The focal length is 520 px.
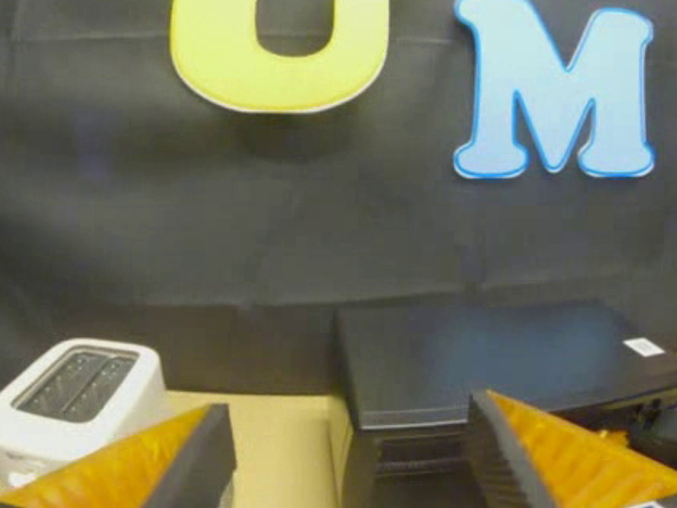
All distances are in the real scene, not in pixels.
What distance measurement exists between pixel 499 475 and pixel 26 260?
706 mm

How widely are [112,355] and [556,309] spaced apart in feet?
1.72

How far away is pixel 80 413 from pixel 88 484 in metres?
0.36

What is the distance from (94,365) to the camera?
490 millimetres

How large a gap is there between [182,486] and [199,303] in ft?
1.98

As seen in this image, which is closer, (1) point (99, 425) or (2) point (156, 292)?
(1) point (99, 425)

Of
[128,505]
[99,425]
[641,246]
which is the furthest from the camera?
[641,246]

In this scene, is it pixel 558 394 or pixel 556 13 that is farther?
pixel 556 13

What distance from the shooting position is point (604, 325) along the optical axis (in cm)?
53.7

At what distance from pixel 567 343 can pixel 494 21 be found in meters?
0.52

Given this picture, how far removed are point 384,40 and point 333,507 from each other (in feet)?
2.21

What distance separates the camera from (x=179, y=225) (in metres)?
0.66

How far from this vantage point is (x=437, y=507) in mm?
471

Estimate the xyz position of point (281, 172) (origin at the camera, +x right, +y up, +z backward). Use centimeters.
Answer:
(-7.6, 12.1, -66.3)

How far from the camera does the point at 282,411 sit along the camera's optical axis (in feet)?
2.30

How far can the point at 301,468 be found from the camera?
22.79 inches

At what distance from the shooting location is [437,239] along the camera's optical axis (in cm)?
72.4

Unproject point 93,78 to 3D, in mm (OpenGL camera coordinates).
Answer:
(-332, 255, -588)

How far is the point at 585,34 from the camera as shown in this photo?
26.40 inches

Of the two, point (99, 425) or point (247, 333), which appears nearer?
point (99, 425)

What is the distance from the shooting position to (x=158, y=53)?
0.60 m

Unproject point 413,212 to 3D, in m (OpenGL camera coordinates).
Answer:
(0.105, 0.065, -0.709)

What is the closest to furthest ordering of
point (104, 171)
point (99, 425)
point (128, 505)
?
point (128, 505), point (99, 425), point (104, 171)
